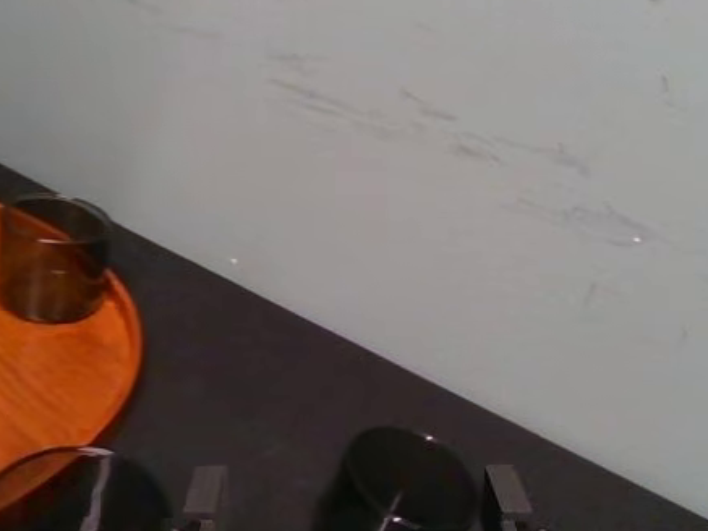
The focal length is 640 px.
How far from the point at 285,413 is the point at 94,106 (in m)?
0.329

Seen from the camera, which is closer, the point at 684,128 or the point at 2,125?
the point at 684,128

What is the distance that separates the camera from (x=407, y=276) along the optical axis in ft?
1.605

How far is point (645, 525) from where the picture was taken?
418 millimetres

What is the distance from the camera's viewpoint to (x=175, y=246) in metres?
0.557

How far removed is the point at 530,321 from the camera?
1.532 feet

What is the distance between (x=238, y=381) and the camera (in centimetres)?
41.2

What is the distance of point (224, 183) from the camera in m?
0.524

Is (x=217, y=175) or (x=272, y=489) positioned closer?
(x=272, y=489)

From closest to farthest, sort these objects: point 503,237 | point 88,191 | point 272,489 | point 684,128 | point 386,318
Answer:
1. point 272,489
2. point 684,128
3. point 503,237
4. point 386,318
5. point 88,191

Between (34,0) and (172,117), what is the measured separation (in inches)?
6.34

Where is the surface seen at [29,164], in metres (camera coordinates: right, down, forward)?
(-0.305, -0.095, 0.592)

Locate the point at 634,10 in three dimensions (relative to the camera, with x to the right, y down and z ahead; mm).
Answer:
(167, -152, 391)

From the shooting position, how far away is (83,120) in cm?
55.6

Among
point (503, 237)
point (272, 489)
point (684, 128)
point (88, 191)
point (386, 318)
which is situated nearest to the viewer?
point (272, 489)

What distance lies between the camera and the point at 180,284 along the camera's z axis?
0.499m

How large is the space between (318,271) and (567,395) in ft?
0.698

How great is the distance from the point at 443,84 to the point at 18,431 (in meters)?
0.335

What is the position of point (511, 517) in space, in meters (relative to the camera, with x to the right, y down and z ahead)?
(0.040, 0.064, 0.160)

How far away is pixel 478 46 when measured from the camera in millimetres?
426

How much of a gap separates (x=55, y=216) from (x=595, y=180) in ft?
1.161

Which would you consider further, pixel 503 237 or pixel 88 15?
pixel 88 15

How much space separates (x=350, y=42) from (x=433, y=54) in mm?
60
